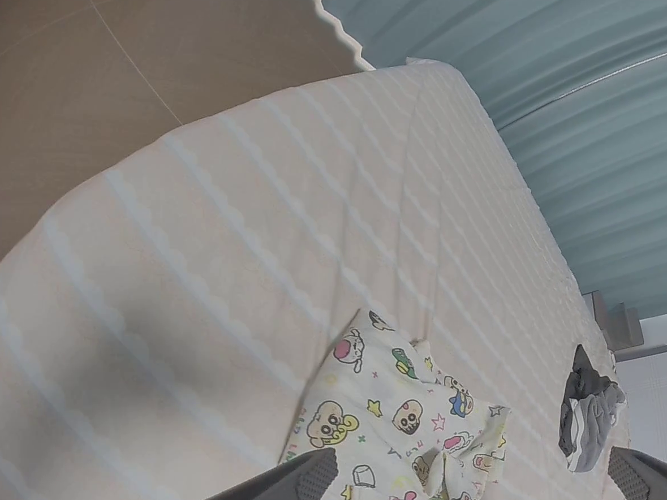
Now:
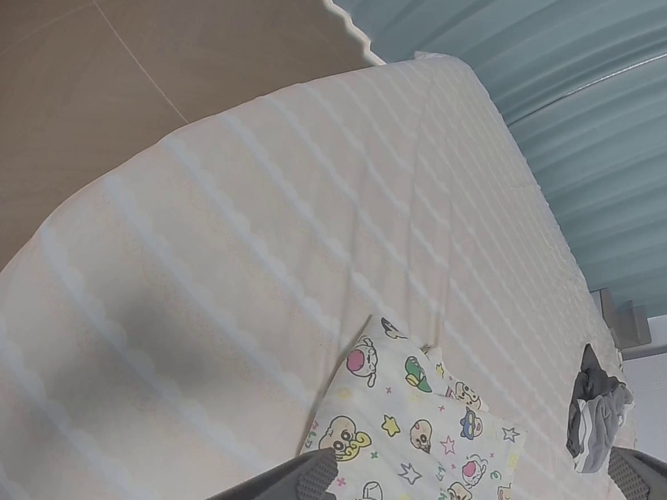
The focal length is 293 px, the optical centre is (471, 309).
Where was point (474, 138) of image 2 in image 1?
[464, 142]
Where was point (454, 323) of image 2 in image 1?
[443, 320]
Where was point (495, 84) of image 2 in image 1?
[488, 88]
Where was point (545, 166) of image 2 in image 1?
[538, 168]
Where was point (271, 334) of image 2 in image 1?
[262, 324]
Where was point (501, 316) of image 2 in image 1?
[490, 314]
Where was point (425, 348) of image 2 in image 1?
[414, 342]
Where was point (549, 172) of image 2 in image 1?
[542, 174]
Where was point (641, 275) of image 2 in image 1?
[632, 277]
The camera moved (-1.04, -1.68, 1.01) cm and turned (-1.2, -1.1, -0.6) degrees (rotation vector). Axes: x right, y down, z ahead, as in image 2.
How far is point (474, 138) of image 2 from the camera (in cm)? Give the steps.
In image 1: (464, 142)
Lens distortion: too large to triangulate
Depth by eye ≈ 77.3 cm
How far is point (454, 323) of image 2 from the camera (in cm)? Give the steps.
In image 1: (443, 320)
Lens distortion: small
Corrected for the turn = (443, 320) rotated by (1.2, 1.1, 0.6) degrees = (449, 314)
Parallax in y = 314 - 323 = -9 px, too small to triangulate
Depth by eye ≈ 49.5 cm
